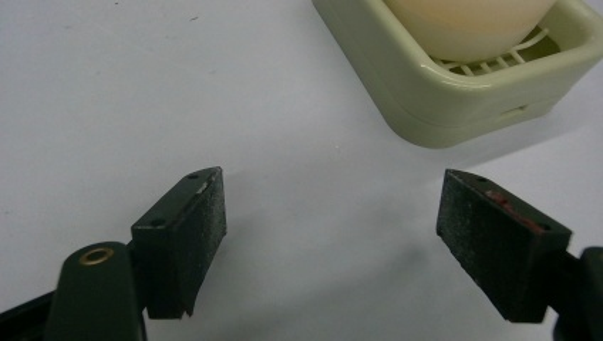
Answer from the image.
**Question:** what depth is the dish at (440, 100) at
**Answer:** It's about 10.8 cm away.

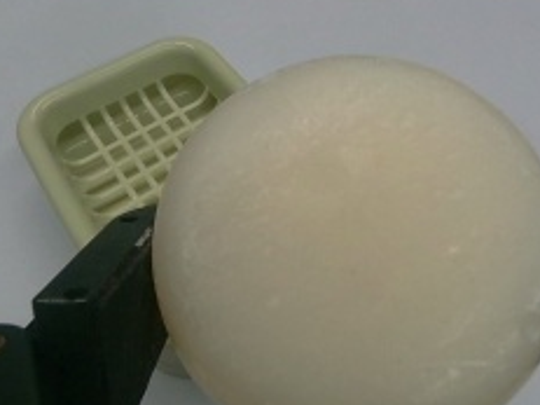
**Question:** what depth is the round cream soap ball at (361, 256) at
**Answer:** It's about 6.9 cm away.

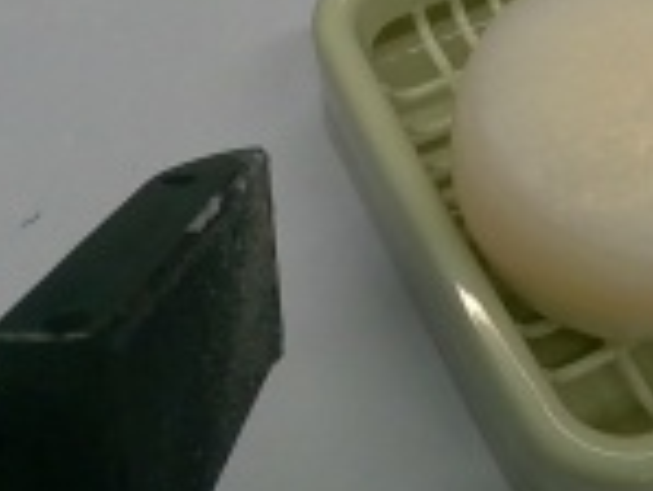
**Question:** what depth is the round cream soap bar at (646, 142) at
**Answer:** It's about 14.5 cm away.

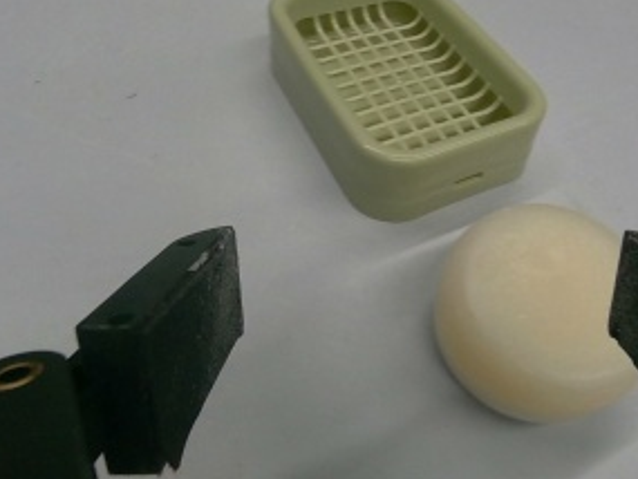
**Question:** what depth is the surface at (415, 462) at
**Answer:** It's about 14.3 cm away.

